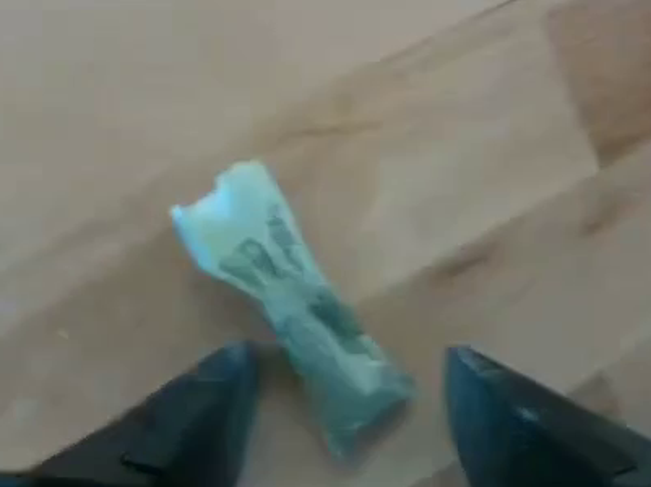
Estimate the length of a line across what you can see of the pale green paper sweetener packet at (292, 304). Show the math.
Real size: about 5.4 cm
Edges: (214, 190), (372, 420)
Apparent size = sqrt((372 - 214)^2 + (420 - 190)^2) = 279 px
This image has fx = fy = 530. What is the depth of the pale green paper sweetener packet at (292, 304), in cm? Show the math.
Depth = focal length * real size / apparent size = 530 * 5.4 / 279 = 10.3 cm
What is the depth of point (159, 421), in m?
0.071
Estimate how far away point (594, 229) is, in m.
0.110
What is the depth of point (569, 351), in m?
0.111
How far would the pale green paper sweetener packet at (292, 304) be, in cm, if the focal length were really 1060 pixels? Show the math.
Depth = focal length * real size / apparent size = 1060 * 5.4 / 279 = 20.5 cm
